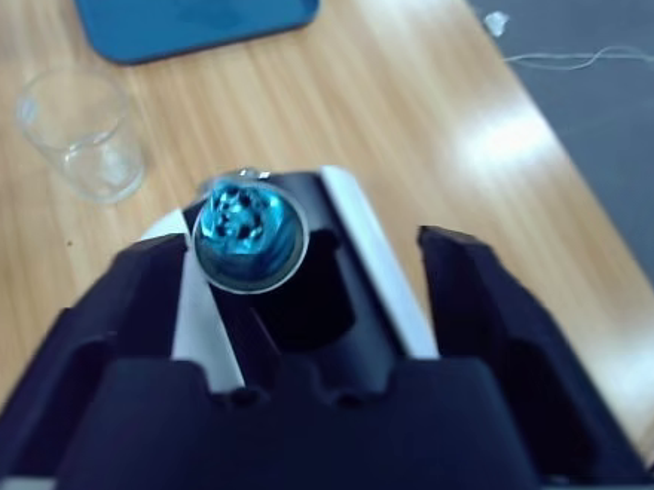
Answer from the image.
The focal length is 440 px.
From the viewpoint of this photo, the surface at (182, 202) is 0.380 m away.
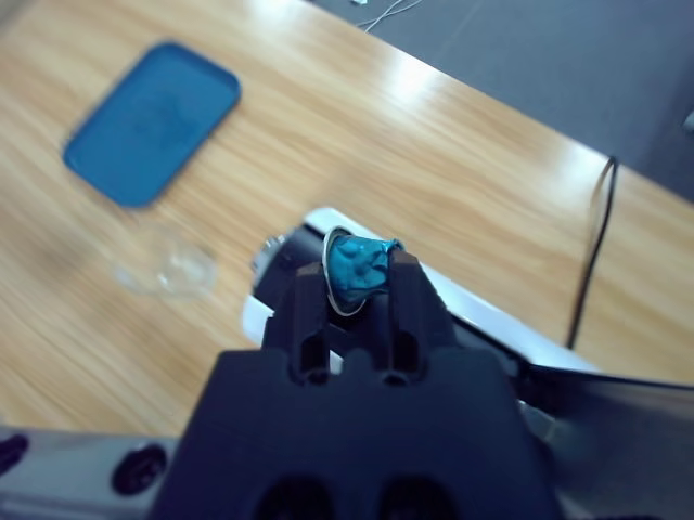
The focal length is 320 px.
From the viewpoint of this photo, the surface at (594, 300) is 0.382 m away.
